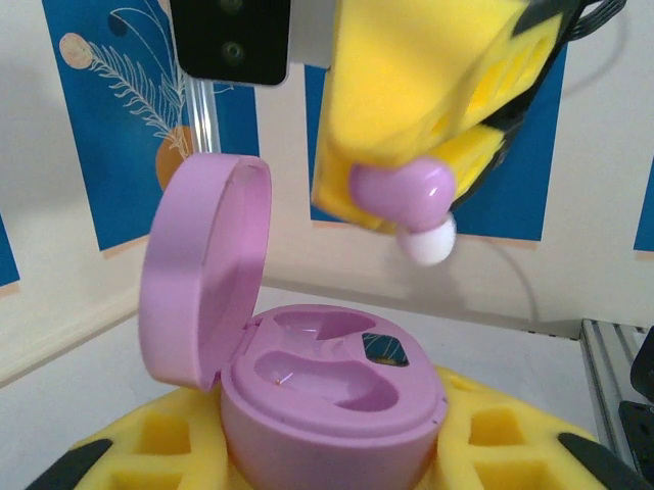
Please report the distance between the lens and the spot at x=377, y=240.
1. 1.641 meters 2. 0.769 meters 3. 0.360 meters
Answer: 2. 0.769 meters
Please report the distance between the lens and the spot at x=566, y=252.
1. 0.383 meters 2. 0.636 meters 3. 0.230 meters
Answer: 2. 0.636 meters
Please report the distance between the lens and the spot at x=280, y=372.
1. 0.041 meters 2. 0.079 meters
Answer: 2. 0.079 meters
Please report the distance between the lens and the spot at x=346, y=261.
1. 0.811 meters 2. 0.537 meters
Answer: 1. 0.811 meters
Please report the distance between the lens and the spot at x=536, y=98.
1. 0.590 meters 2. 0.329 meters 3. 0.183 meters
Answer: 1. 0.590 meters
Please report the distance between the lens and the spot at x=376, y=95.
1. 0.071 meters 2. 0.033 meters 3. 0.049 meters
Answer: 1. 0.071 meters
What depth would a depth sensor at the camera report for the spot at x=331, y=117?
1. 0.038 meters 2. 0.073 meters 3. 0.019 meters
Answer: 2. 0.073 meters
